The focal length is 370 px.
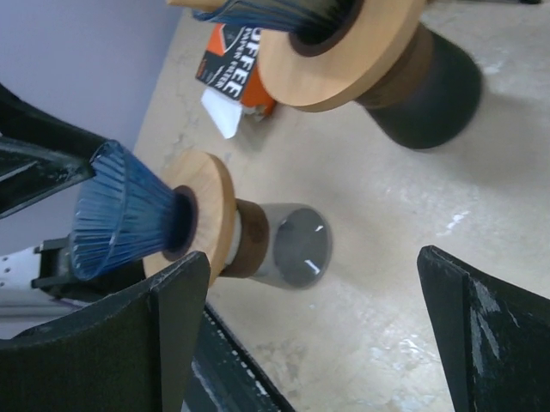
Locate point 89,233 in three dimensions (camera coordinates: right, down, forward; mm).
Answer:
(-131, 20, 279)

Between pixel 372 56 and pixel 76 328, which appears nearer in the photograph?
pixel 76 328

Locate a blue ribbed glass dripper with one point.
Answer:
(126, 215)

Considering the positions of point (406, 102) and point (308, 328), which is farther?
point (308, 328)

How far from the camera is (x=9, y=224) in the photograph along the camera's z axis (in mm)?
765

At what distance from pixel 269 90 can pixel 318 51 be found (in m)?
0.042

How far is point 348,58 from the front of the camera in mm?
188

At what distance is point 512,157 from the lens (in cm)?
24.9

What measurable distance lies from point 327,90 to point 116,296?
0.482 feet

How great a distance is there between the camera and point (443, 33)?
0.995 ft

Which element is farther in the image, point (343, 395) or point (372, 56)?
point (343, 395)

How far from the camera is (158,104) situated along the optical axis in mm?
712

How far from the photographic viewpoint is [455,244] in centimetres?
27.1

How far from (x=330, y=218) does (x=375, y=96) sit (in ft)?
0.517

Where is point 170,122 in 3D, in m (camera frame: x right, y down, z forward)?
(-0.177, -0.144, 0.663)

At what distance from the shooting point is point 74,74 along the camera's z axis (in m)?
0.706

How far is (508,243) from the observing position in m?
0.244

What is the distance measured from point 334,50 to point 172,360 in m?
0.166
